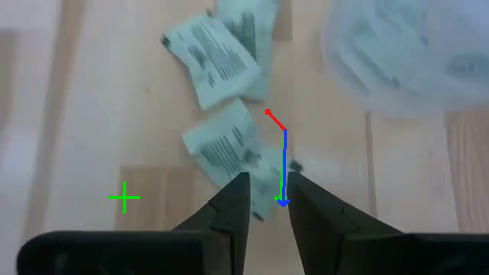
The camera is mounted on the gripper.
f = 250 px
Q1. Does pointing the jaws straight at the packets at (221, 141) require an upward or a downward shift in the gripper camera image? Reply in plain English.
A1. In the gripper's camera frame, the direction toward the packets at (221, 141) is up.

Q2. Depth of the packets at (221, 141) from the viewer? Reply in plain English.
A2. From where the picture was taken, the packets at (221, 141) is about 0.125 m away.

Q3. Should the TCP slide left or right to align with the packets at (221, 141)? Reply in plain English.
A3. To reach the packets at (221, 141), the hand has to go left.

